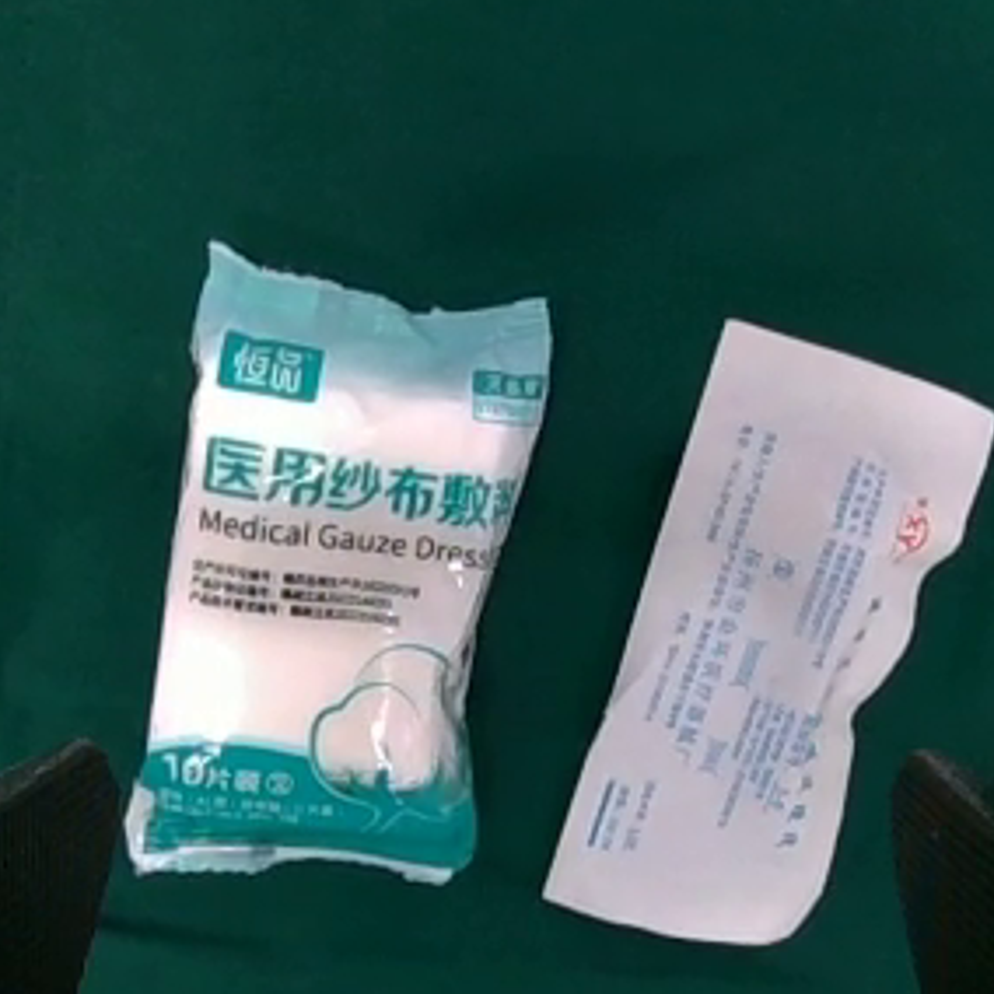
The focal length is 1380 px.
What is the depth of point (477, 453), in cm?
22.0
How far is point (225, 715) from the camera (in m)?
0.22
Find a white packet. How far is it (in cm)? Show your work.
Position in the image: (831, 470)
Edges: (675, 936), (866, 365)
Apparent size = sqrt((866 - 675)^2 + (936 - 365)^2) = 602 px
Actual size ≈ 11.4 cm
Distance = focal length * actual size / apparent size = 1380 * 11.4 / 602 = 26.1 cm
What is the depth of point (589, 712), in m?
0.26
